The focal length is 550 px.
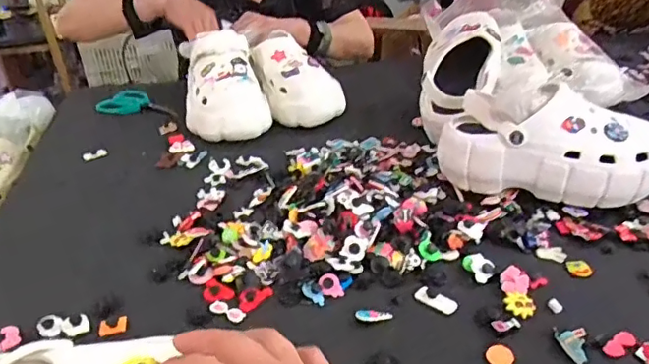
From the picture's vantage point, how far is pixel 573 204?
62.8 cm

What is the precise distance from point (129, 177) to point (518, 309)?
1.692 feet

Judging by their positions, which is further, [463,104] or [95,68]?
[95,68]

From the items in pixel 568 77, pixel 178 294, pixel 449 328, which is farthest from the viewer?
pixel 568 77

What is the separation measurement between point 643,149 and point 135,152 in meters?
0.65

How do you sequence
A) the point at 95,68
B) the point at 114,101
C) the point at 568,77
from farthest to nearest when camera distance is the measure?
the point at 95,68 → the point at 114,101 → the point at 568,77

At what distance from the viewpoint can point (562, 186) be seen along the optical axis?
61.5 cm

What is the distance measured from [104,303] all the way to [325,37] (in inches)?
27.08

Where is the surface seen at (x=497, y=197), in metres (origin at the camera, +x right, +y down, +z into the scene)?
(0.206, 0.018, 0.655)

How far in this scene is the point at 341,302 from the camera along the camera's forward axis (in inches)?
21.02

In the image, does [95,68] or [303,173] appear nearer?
[303,173]

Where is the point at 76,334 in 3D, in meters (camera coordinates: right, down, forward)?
(-0.230, 0.142, 0.512)

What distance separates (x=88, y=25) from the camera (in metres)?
1.01

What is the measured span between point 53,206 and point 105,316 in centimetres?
23.9

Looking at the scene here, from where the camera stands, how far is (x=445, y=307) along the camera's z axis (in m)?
0.52

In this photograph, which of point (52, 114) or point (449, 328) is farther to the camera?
point (52, 114)

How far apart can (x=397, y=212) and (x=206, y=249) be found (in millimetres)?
212

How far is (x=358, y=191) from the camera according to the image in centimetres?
64.7

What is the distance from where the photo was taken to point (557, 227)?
1.985 ft

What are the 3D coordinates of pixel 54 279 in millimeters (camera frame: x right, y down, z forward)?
(-286, 104, 587)

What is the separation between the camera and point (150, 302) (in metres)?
0.55

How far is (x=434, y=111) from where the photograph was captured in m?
0.74

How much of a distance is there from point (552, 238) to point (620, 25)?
98.8cm
